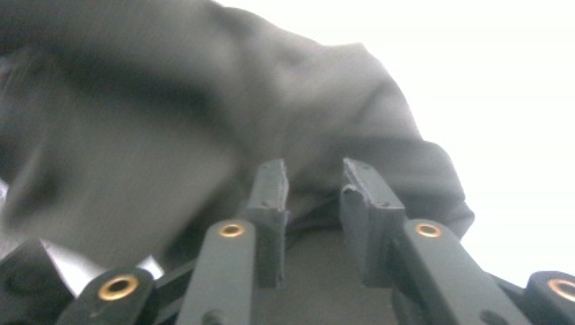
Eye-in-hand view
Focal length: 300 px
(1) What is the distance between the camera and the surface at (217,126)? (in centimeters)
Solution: approximately 16.8 centimetres
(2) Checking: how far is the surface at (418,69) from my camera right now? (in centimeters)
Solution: approximately 31.7 centimetres
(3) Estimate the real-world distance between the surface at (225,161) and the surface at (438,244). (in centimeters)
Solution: approximately 12.5 centimetres
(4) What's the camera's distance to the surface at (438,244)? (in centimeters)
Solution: approximately 6.5 centimetres
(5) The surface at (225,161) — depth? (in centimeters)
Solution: approximately 16.7 centimetres
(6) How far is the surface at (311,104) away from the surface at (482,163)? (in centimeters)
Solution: approximately 16.8 centimetres
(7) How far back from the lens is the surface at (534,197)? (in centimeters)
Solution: approximately 22.4 centimetres
